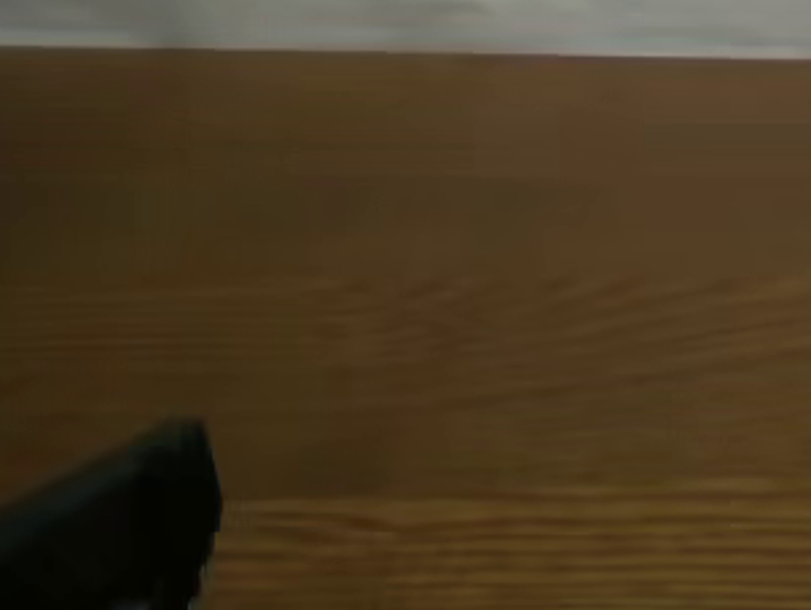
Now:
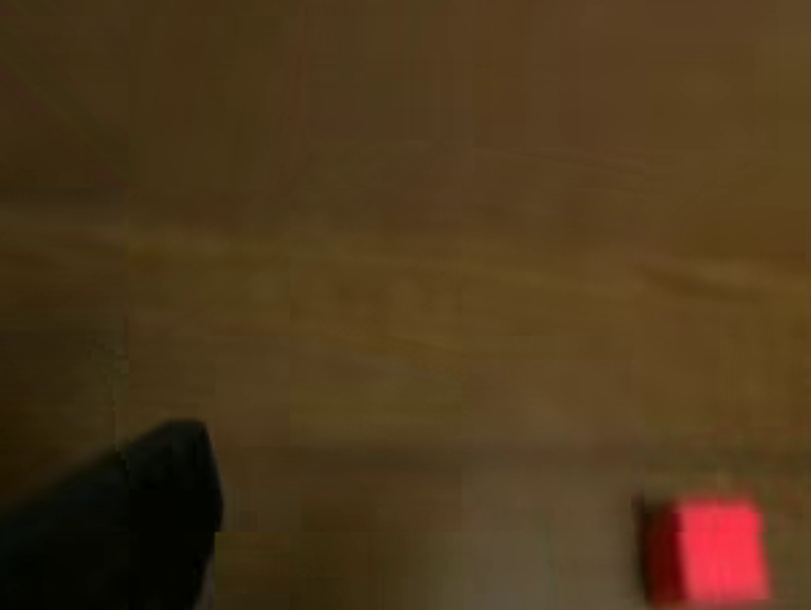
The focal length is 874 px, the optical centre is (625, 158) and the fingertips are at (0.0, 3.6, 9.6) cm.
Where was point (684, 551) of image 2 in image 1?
out of view
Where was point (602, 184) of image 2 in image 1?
out of view
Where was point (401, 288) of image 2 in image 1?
[658, 533]
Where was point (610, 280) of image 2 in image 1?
out of view
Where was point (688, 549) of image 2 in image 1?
out of view
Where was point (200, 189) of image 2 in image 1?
[458, 465]
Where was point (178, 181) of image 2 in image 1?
[439, 460]
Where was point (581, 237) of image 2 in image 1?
out of view
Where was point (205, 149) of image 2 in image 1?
[460, 431]
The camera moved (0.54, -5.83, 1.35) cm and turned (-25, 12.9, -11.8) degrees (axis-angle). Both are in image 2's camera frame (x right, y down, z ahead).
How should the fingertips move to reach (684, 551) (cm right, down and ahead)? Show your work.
In image 1: out of view, so can't triangulate
Depth ≈ 25.5 cm
Right of the camera = (x - centre x) * depth / focal length = (684 - 625) * 25.5 / 874 = 1.7 cm
Down from the camera = (y - centre y) * depth / focal length = (551 - 158) * 25.5 / 874 = 11.5 cm
From the fingertips = (right, down, depth) - fingertips = (1.7, 11.5, 25.5) - (0.0, 3.6, 9.6) = (1.7, 7.9, 15.9) cm
Would the fingertips close on that exact spot? no
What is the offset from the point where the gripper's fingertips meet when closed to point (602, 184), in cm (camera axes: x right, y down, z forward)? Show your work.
In image 1: out of view, so can't triangulate
Depth ≈ 34.5 cm
Right of the camera = (x - centre x) * depth / focal length = (602 - 625) * 34.5 / 874 = -0.9 cm
Down from the camera = (y - centre y) * depth / focal length = (184 - 158) * 34.5 / 874 = 1.0 cm
From the fingertips = (right, down, depth) - fingertips = (-0.9, 1.0, 34.5) - (0.0, 3.6, 9.6) = (-0.9, -2.6, 24.9) cm
Would the fingertips close on that exact spot? no
